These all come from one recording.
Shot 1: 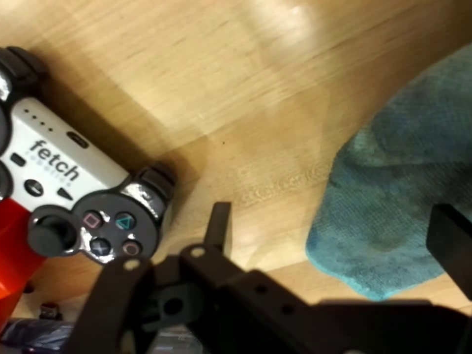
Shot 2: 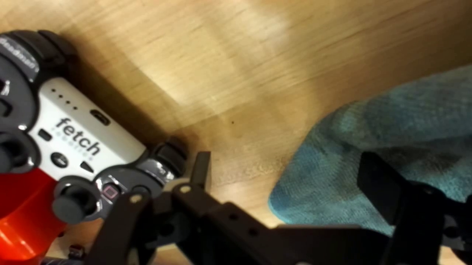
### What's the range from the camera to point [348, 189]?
166 millimeters

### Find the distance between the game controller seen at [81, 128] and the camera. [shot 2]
141 millimeters

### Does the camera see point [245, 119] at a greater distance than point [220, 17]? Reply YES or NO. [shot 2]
YES

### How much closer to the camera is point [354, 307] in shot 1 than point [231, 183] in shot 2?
100 millimeters

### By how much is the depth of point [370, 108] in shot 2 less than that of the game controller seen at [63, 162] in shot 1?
53 millimeters

